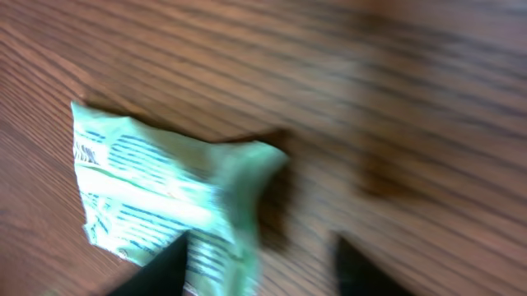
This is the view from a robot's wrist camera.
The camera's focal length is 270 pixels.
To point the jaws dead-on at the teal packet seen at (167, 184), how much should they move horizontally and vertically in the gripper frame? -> 4.4 cm left / 0.3 cm up.
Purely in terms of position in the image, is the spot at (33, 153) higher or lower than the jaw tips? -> Higher.
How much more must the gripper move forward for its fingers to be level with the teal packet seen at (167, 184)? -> 3.5 cm.
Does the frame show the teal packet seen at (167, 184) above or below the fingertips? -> Above.
